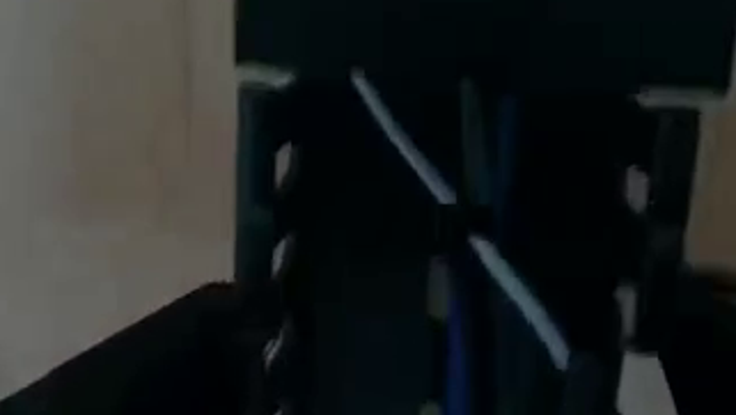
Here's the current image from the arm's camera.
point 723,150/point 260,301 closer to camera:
point 260,301
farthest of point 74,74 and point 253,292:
point 74,74
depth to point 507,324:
9.1 cm
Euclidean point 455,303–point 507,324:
0.8 cm
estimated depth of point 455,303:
9.7 cm
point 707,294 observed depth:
9.9 cm
